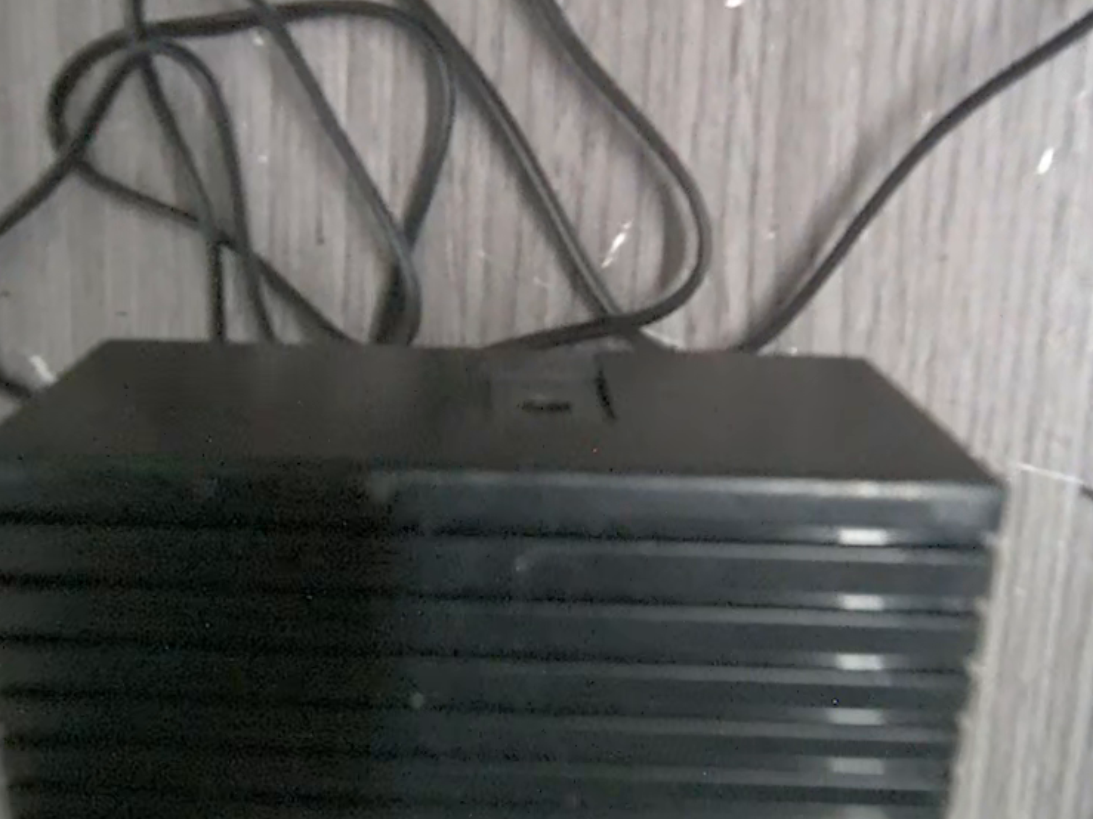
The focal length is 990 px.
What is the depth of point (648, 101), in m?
0.125
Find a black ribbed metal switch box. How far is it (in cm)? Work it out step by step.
Position in the image: (482, 660)
Edge pixels: (1, 724), (953, 749)
Apparent span = √((953 − 1)² + (749 − 724)²) = 952 px
True span ≈ 6.4 cm
Depth = focal length × true span ÷ apparent span = 990 × 6.4 ÷ 952 = 6.7 cm
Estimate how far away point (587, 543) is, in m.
0.063
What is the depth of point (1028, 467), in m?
0.119
